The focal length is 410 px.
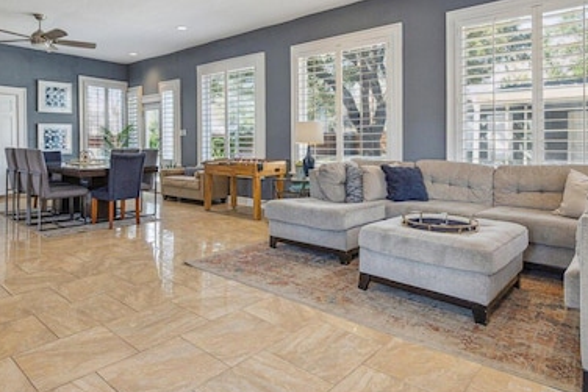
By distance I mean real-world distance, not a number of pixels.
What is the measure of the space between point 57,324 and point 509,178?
12.6 feet

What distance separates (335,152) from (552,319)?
3.47 m

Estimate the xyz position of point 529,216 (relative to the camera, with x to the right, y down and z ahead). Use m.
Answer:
(1.92, 0.14, 3.42)

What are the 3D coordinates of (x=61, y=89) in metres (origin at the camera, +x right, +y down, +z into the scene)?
(-4.79, -2.24, 8.36)

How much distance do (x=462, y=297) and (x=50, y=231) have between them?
176 inches

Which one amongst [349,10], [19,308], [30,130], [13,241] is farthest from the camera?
[30,130]

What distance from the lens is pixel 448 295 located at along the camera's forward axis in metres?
2.69

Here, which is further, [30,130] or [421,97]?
[30,130]

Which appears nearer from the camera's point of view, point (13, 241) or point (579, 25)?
point (579, 25)

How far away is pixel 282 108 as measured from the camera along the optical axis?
6.33 meters

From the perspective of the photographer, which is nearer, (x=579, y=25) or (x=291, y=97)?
(x=579, y=25)

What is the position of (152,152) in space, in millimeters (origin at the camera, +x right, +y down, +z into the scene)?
(-2116, -692, 6169)

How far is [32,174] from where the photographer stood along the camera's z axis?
16.5 ft

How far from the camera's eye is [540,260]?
339cm

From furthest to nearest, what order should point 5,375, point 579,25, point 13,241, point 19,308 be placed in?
point 13,241, point 579,25, point 19,308, point 5,375

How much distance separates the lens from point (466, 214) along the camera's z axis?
369 cm

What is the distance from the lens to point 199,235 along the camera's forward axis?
4.83m

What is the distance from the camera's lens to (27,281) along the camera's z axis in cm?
325

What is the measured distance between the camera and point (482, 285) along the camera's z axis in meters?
2.53

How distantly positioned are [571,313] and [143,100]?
8.64 m

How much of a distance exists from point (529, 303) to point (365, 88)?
10.7 feet

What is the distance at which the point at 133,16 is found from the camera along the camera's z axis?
5.86 metres

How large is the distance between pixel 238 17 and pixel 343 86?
78.3 inches
